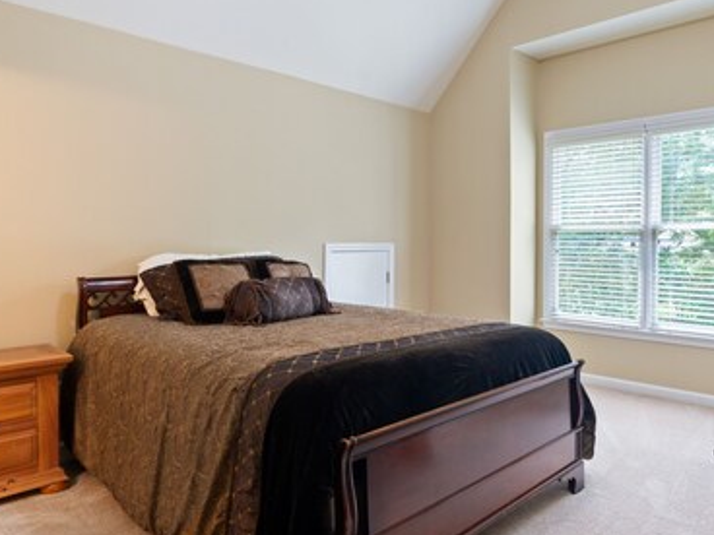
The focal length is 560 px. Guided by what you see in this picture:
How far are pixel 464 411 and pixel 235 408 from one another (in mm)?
786

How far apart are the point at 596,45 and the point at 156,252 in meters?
3.73

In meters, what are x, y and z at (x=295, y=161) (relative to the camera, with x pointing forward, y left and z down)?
(4.45, 0.45, -0.83)

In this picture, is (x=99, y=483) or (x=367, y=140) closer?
(x=99, y=483)

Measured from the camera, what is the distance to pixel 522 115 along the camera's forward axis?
15.4 ft

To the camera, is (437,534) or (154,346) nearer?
(437,534)

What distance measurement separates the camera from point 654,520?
2.30m

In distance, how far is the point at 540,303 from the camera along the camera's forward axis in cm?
489

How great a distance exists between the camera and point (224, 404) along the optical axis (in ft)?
6.49

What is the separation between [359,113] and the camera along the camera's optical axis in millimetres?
4838

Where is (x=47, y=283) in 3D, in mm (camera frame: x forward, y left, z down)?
(3423, 1700, 84)

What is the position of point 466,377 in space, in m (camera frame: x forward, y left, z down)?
(2.08, -0.42, 0.41)

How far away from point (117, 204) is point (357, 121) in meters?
2.08

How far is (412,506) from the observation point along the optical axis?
186 cm

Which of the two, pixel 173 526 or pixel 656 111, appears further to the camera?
pixel 656 111

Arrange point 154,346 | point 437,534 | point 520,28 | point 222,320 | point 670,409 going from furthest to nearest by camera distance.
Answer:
point 520,28 → point 670,409 → point 222,320 → point 154,346 → point 437,534

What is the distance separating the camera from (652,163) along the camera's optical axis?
4.02m

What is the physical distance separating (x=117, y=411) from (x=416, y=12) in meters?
3.48

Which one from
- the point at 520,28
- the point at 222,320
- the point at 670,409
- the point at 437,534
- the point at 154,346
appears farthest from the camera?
the point at 520,28

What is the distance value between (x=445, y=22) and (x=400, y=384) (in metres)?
3.65

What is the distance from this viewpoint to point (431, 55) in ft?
15.7

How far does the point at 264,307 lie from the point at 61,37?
197cm

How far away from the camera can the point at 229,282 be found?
3332mm
